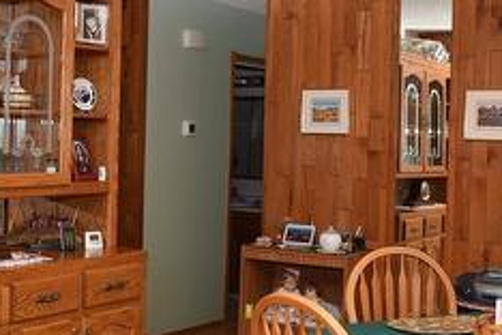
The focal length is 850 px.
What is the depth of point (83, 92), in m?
3.87
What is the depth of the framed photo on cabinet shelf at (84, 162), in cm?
387.9
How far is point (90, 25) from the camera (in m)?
3.85
